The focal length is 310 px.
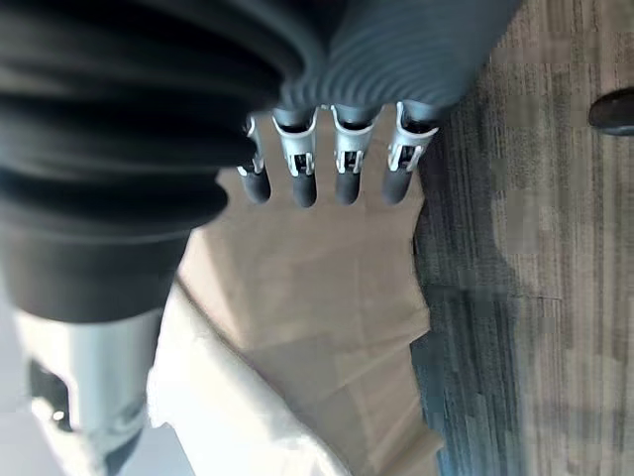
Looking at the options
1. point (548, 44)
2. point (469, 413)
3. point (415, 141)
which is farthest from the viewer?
point (469, 413)

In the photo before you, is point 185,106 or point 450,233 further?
point 450,233

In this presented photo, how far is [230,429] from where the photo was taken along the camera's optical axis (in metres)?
0.44

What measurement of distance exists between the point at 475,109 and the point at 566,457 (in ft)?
2.65

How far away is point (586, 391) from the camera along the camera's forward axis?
63.7 cm

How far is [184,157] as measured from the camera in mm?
52

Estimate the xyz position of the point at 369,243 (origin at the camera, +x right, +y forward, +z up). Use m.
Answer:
(0.104, 0.493, 0.014)

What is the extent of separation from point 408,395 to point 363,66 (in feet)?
2.01

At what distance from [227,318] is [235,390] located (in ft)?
0.31

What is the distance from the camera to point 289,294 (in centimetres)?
43.2

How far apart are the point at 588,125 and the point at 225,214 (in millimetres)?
593

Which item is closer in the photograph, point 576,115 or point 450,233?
point 576,115

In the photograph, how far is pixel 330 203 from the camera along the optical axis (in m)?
0.45

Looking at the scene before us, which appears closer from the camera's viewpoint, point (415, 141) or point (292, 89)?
point (292, 89)

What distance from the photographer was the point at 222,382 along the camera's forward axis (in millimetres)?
415

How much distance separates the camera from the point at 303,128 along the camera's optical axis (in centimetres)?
13.9

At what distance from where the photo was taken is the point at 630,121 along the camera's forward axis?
1.456 feet

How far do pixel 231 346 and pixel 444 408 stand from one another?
776 mm

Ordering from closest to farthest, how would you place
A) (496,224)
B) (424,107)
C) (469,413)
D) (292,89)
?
(292,89) < (424,107) < (496,224) < (469,413)

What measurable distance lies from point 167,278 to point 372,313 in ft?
1.46

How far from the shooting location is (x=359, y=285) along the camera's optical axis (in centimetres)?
48.4

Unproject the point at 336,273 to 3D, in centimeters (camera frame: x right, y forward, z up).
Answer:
(5.0, 46.3, -3.1)

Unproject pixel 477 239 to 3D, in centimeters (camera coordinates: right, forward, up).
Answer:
(38.1, 68.3, 2.8)
